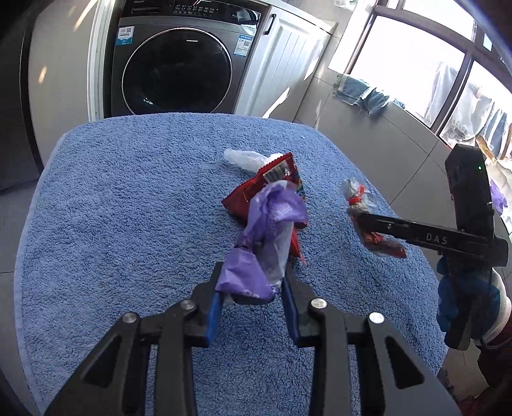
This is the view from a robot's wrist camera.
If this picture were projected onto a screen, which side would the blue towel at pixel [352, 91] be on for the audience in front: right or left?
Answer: Right
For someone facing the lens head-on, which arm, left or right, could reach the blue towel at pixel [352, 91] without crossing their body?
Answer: Left
